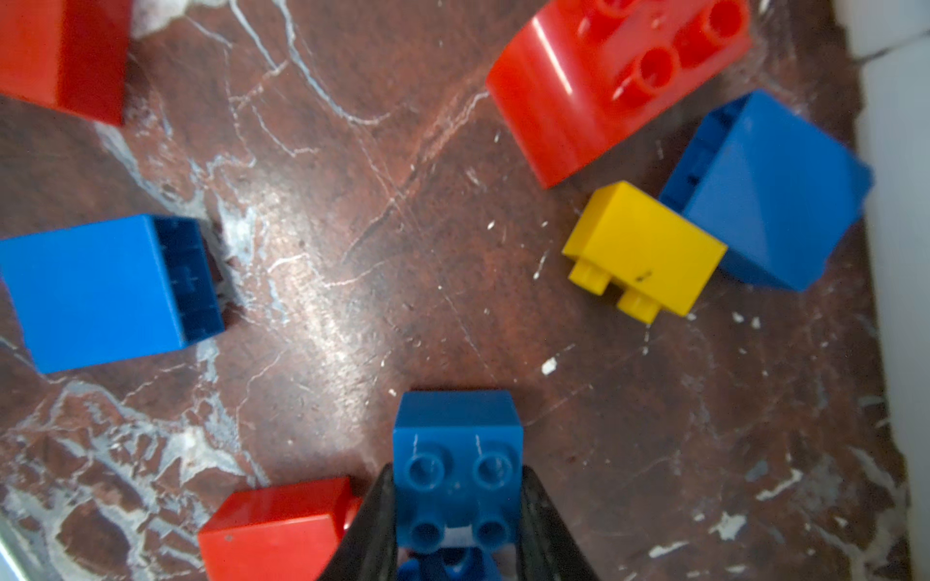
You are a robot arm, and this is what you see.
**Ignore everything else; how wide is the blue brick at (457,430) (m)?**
0.032

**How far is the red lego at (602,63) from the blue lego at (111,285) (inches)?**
4.9

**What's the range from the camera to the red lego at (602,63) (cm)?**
7.1

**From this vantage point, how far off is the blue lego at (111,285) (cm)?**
7.9

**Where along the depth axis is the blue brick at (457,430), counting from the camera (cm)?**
8.0

